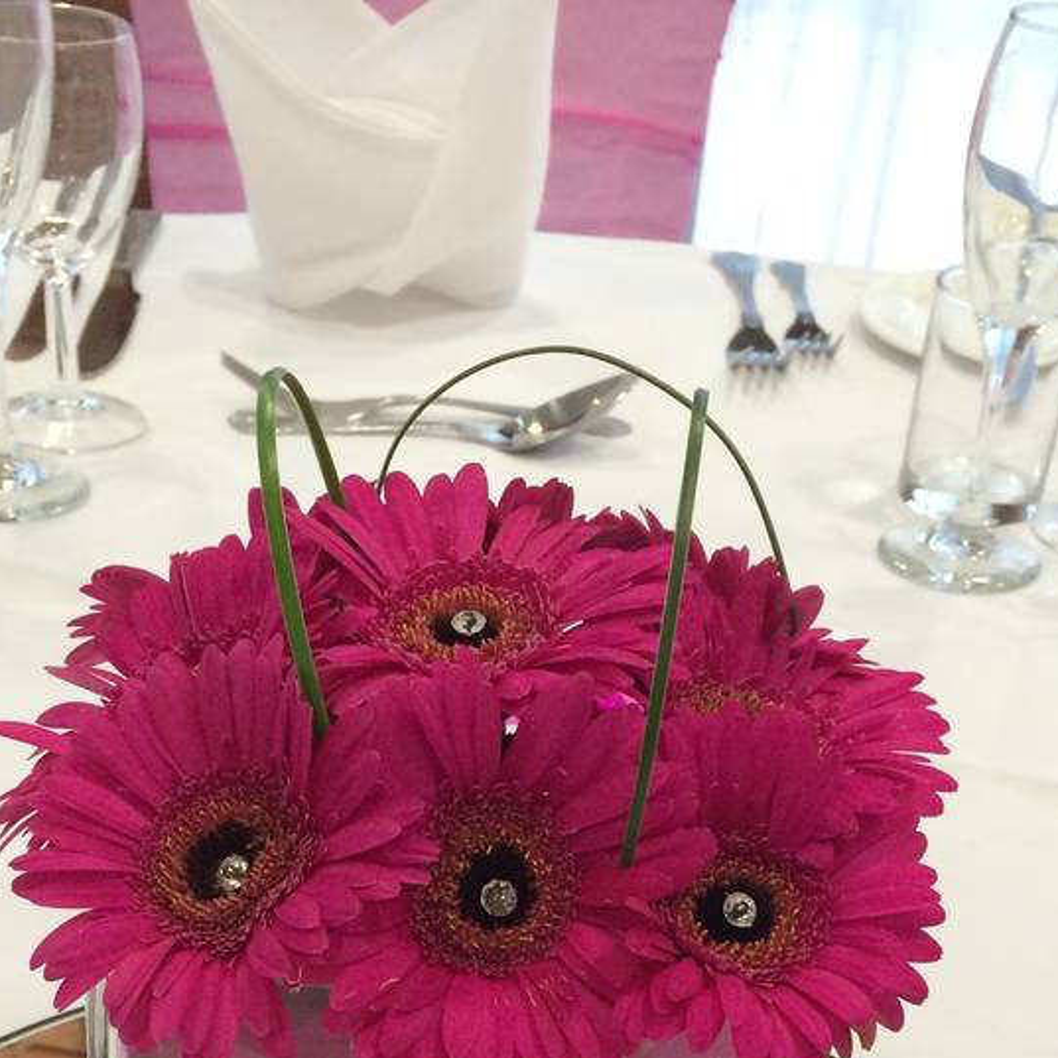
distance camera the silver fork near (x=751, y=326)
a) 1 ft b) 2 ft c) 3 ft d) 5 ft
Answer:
d
